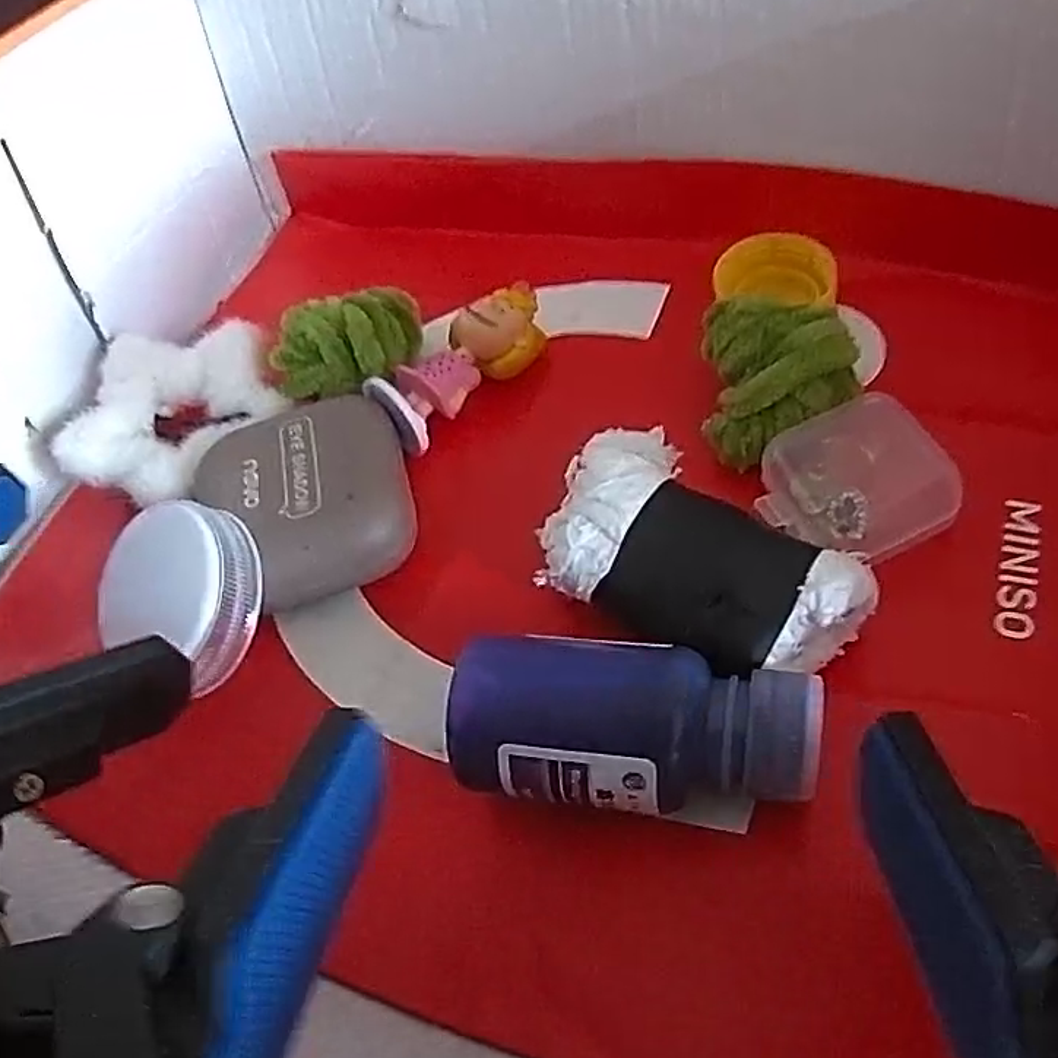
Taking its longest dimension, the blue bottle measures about 57 millimeters.
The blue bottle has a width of 26 millimeters.
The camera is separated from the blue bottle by 131 millimeters.
